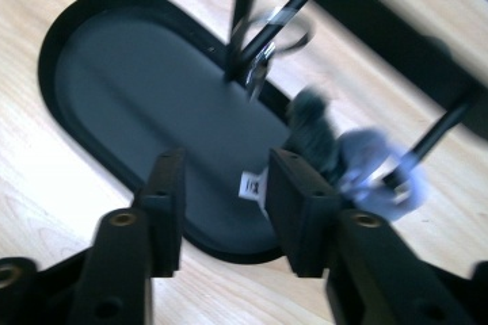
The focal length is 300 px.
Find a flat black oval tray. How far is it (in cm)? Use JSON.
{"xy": [119, 87], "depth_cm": 28.9}
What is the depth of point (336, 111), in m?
0.289
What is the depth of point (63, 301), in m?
0.060
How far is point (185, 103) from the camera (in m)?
0.287
